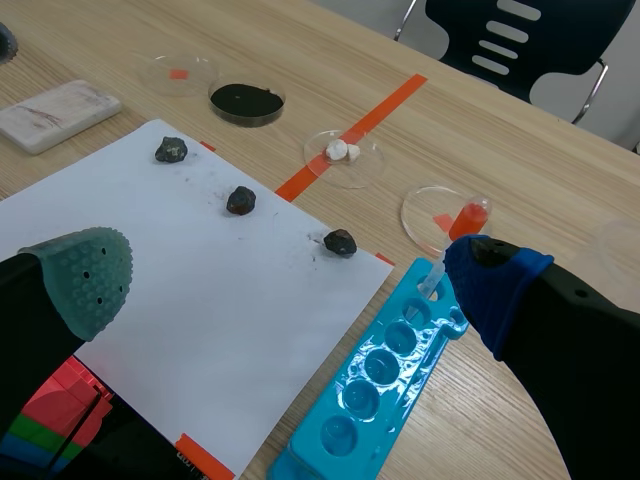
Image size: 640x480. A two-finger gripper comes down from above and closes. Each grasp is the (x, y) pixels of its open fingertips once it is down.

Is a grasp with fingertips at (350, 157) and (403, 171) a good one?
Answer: No

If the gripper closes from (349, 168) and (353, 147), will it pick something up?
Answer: Yes

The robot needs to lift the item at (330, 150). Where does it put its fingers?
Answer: [[338, 134], [341, 176]]

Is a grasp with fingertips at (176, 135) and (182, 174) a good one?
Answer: Yes

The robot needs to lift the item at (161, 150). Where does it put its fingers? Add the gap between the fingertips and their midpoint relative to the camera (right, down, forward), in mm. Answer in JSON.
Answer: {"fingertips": [[134, 159], [208, 150]], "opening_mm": 70, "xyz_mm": [-152, -82, 385]}

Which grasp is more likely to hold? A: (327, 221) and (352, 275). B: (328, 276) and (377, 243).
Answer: A

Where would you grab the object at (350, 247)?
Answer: [[315, 263], [361, 229]]

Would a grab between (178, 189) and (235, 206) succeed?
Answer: No

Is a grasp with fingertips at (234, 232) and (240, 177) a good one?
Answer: Yes

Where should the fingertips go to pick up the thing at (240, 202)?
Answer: [[238, 225], [243, 184]]

